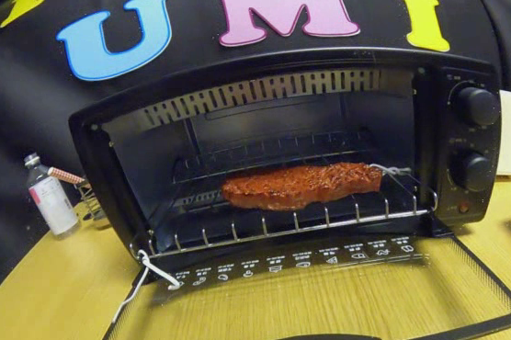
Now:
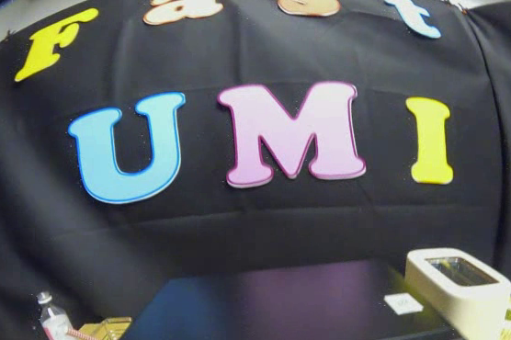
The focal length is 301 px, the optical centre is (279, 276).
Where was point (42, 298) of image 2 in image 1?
[29, 159]
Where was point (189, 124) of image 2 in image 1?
[178, 8]
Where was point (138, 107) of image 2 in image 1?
[126, 5]
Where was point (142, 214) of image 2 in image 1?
[133, 81]
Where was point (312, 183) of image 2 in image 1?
[306, 40]
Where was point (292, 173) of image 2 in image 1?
[286, 32]
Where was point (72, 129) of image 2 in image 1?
[60, 35]
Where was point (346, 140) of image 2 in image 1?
[337, 9]
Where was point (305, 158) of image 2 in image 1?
[298, 21]
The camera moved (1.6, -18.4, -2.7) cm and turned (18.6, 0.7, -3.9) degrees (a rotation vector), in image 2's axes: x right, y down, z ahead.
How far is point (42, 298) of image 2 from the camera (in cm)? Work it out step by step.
Same point in image 1: (29, 159)
Lens distortion: too large to triangulate
Depth by eye ≈ 43.8 cm
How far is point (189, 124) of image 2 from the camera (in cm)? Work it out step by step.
Same point in image 1: (178, 8)
Lens distortion: too large to triangulate
Depth by eye ≈ 62.4 cm
